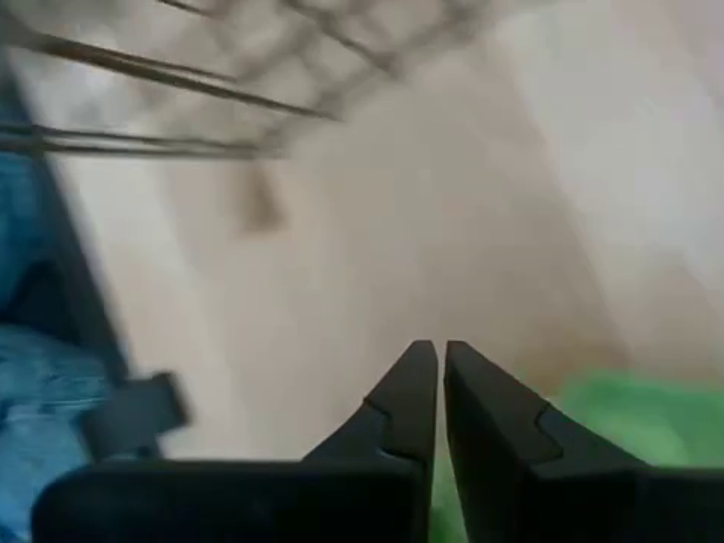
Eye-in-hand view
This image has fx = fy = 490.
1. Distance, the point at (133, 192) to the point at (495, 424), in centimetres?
19.4
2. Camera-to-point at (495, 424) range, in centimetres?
6.8
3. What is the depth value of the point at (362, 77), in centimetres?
17.3
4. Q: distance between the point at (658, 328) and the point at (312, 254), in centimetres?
12.1
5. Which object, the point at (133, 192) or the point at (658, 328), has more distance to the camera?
point at (133, 192)
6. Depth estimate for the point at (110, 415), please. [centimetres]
21.9
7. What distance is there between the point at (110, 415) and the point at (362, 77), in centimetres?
17.7
